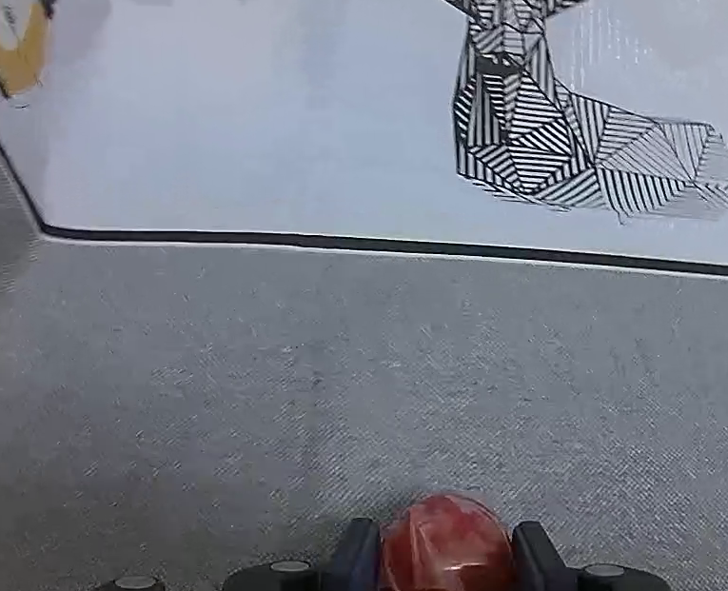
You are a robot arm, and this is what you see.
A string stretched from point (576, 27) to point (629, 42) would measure 25 mm.
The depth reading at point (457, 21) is 289 mm.
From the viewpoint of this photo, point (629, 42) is 280 mm away.
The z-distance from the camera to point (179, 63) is 288 mm.
